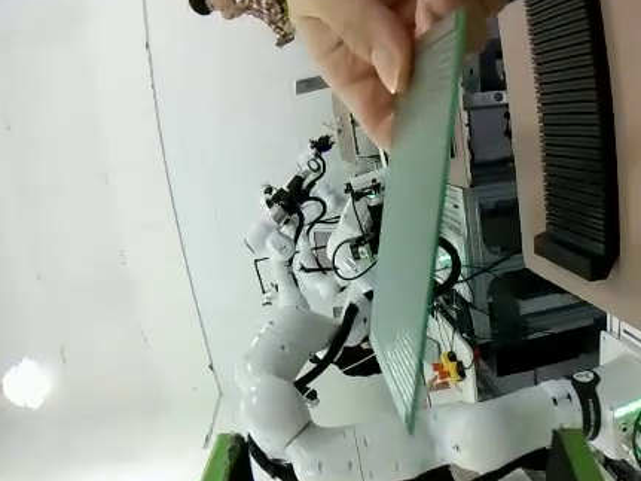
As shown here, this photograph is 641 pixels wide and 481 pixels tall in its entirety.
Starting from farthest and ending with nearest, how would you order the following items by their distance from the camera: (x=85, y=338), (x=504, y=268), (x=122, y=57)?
(x=85, y=338) → (x=122, y=57) → (x=504, y=268)

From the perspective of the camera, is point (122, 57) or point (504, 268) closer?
point (504, 268)

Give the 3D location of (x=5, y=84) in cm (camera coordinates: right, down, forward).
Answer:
(-330.9, -167.6, 477.3)

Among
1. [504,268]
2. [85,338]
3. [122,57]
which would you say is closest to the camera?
[504,268]

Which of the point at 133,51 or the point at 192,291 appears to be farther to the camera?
the point at 192,291

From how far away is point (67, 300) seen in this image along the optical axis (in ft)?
17.50

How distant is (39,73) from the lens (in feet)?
15.82

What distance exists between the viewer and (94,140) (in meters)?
5.07

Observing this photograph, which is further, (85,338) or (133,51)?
(85,338)

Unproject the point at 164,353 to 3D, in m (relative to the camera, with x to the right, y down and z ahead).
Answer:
(-1.733, 1.205, 5.629)

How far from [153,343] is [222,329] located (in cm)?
77.9

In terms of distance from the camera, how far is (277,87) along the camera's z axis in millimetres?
5193

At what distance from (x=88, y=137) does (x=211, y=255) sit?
5.859ft

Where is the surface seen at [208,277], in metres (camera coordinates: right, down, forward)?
(-1.176, 0.376, 5.543)

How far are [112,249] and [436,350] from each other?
398.1 centimetres

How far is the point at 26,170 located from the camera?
5.00 metres

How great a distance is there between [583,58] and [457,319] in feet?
5.20

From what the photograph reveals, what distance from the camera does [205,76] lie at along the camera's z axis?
16.706ft

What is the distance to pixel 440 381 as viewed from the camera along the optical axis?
220.3cm

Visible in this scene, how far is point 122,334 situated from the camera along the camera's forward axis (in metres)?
5.51

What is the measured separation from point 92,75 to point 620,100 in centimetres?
532.5

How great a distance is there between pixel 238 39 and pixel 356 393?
3671 millimetres

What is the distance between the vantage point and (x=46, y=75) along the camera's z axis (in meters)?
4.84
